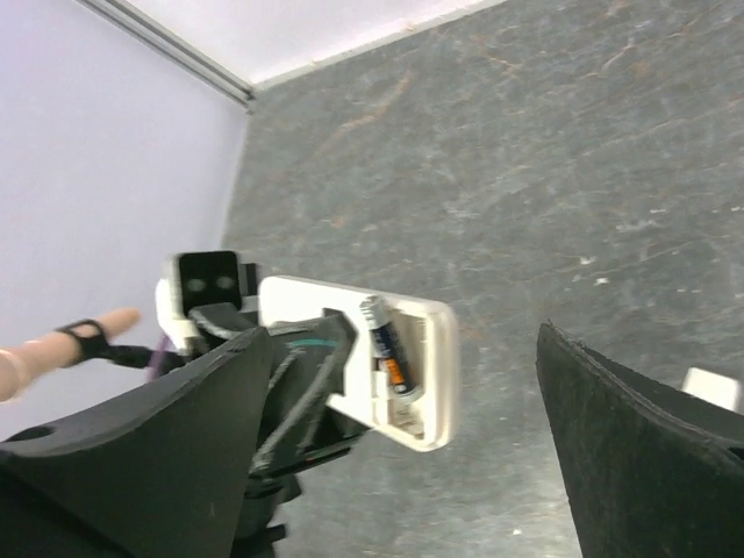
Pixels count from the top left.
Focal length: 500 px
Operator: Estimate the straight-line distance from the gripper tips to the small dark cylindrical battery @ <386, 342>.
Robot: 3.6 cm
